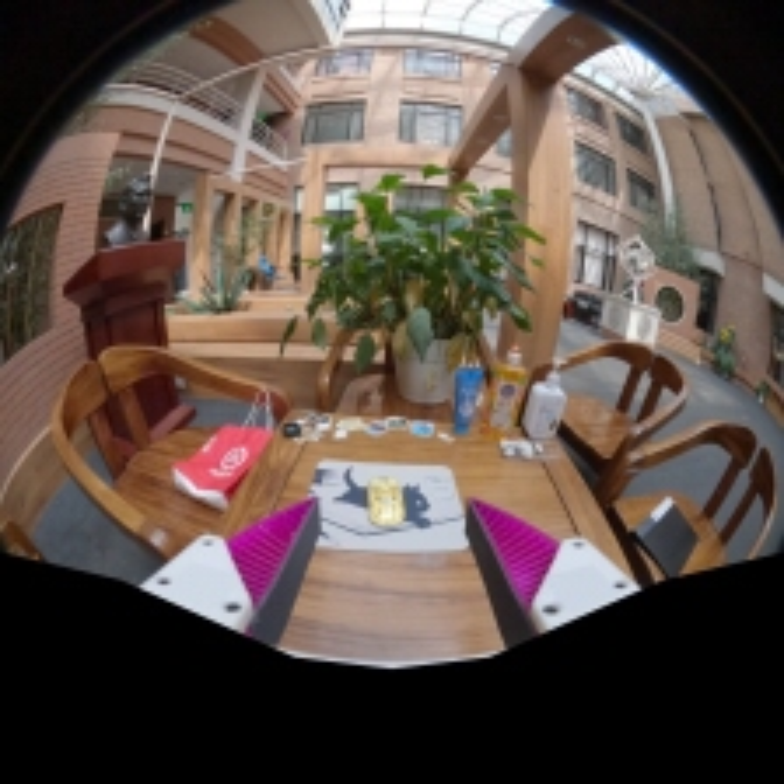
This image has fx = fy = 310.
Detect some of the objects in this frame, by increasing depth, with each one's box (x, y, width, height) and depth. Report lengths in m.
1. orange bottle: [480, 346, 48, 92], 0.627 m
2. white pump bottle: [522, 360, 45, 78], 0.651 m
3. blue tube: [455, 368, 28, 66], 0.651 m
4. small sticker: [364, 420, 21, 18], 0.704 m
5. small sticker: [410, 420, 24, 18], 0.712 m
6. red paper bag: [172, 424, 101, 87], 0.718 m
7. wooden chair: [528, 340, 162, 140], 1.033 m
8. wooden chair: [318, 329, 176, 91], 1.146 m

